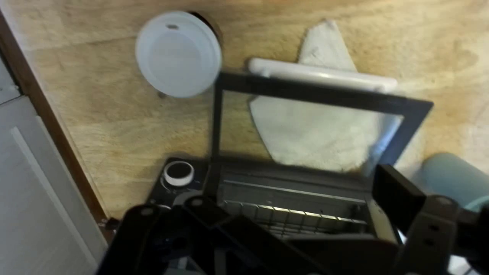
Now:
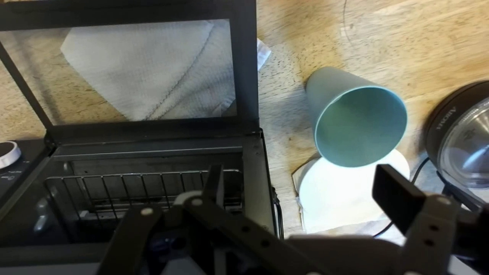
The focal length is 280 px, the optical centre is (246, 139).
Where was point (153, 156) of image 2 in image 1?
[292, 195]
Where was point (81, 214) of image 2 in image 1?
hidden
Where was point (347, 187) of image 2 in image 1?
hidden
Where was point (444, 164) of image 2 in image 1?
out of view
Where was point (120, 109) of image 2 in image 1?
[273, 152]
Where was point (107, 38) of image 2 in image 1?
[290, 102]
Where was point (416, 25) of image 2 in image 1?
out of view
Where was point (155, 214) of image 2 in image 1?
on the gripper
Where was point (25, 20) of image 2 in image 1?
[252, 87]
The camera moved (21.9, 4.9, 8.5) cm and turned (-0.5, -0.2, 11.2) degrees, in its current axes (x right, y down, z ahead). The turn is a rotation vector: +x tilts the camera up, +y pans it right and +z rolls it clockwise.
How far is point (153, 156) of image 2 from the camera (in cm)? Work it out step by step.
In image 1: (292, 195)
Lens distortion: small
Without the rotation = (292, 195) rotated by (0.5, 0.2, -11.2) degrees = (303, 182)
Parallax in x = 303 − 153 = 150 px
Pixels from centre = 303 − 246 = 57 px
Depth = (focal length × move right − pixels from centre × move ahead) ÷ parallax = (280 × 21.9 − 57 × 8.5) ÷ 150 = (6132 − 484.5) ÷ 150 = 5647.5 ÷ 150 = 37.6 cm
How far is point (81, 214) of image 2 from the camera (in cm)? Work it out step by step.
In image 1: hidden, so can't triangulate
Depth ≈ 42.5 cm
